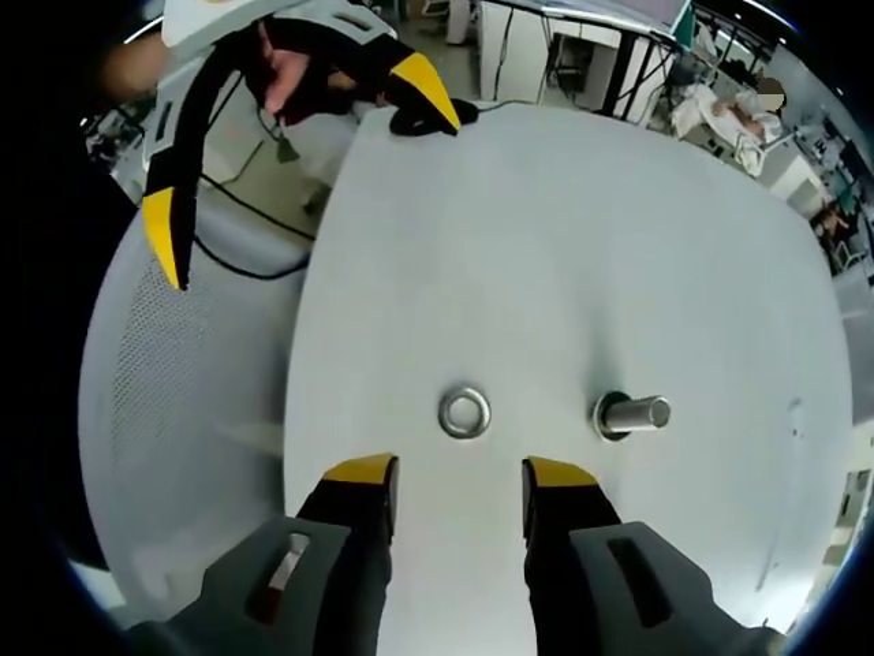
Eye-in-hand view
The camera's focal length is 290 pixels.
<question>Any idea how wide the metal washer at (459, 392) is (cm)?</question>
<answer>3.5 cm</answer>
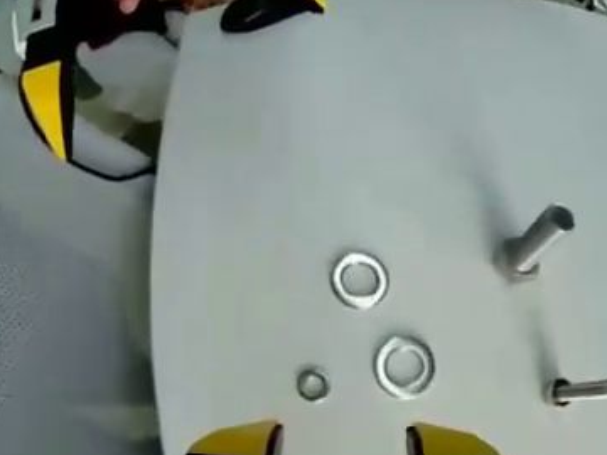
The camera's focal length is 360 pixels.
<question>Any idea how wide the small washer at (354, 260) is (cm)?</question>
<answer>3.5 cm</answer>
